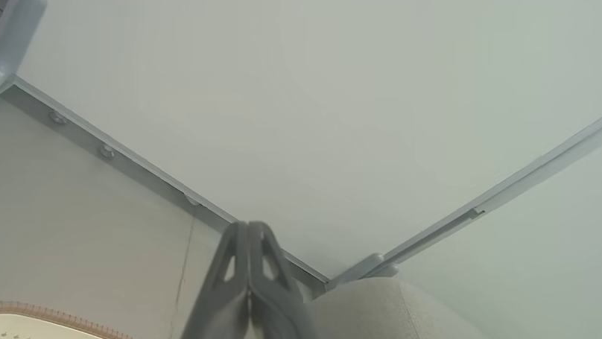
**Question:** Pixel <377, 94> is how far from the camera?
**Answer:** 72.3 centimetres

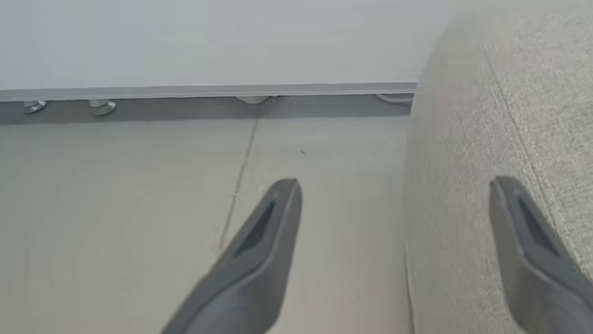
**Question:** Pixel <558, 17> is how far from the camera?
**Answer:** 26.1 centimetres

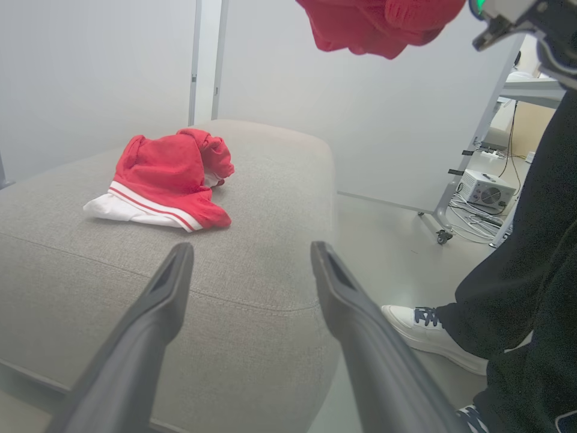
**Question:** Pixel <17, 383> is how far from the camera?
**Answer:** 44.9 centimetres

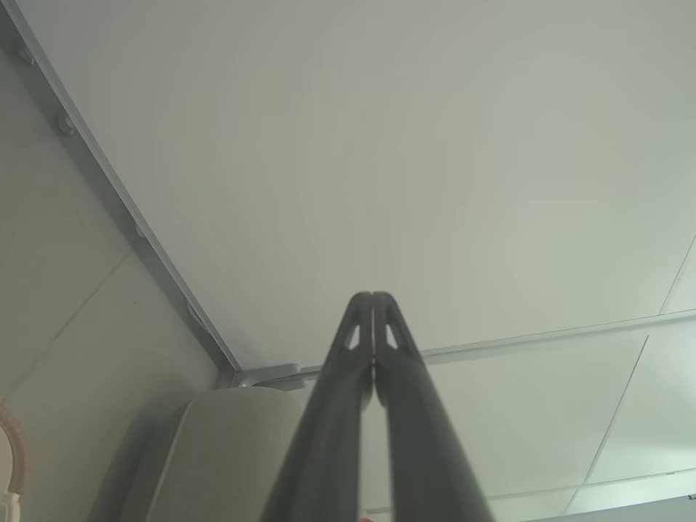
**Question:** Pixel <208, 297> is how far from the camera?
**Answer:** 84.4 centimetres

